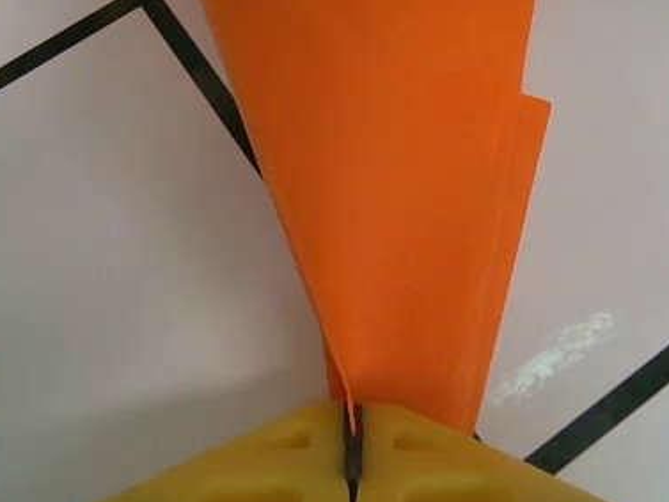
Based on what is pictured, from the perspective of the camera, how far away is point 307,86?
11.1 cm

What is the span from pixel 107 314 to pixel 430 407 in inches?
1.96

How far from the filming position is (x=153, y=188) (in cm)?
11.2

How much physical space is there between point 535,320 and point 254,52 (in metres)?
0.061

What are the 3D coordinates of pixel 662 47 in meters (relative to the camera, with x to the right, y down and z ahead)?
(0.055, -0.034, 0.113)

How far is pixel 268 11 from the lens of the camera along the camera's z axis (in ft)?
0.376

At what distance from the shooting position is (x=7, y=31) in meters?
0.121

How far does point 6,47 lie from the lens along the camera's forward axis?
0.121 metres

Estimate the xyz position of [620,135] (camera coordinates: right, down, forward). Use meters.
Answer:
(0.046, -0.018, 0.110)

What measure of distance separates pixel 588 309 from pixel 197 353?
0.189 feet

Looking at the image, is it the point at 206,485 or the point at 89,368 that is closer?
the point at 206,485

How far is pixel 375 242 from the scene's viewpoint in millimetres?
106

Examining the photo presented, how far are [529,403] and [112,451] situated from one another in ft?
0.195

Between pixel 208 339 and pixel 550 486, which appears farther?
pixel 208 339

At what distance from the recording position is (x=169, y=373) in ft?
0.344

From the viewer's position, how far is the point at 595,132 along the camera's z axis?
11.0 centimetres

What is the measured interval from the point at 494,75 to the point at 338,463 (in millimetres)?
67

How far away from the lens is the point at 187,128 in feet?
0.376

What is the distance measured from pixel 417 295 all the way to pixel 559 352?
22 millimetres

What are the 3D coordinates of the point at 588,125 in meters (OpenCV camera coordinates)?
(0.041, -0.020, 0.111)

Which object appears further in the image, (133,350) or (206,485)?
(133,350)
